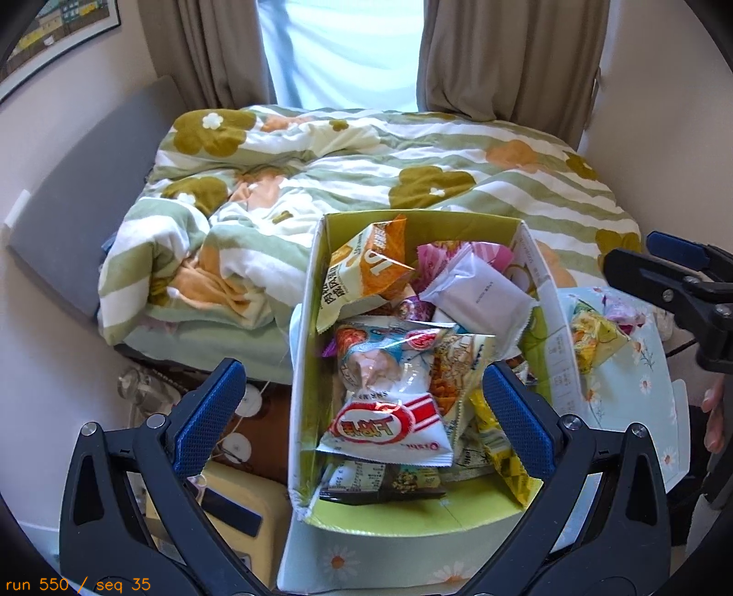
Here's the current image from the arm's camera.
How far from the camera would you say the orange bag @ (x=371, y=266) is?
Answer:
233 mm
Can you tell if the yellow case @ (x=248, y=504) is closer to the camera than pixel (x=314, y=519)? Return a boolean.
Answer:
False
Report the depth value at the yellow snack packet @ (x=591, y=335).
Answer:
283 mm
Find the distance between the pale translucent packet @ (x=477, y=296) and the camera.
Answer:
256 mm
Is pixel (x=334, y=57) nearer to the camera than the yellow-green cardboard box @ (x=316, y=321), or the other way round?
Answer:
The yellow-green cardboard box @ (x=316, y=321)
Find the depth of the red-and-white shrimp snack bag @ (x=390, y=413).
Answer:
181 mm
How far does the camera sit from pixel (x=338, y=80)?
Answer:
1178 mm
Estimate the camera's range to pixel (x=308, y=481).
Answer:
187 mm
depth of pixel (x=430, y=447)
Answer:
174 mm
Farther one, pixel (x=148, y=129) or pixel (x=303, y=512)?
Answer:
Pixel (x=148, y=129)
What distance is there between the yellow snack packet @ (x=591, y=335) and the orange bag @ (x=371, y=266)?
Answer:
314 mm
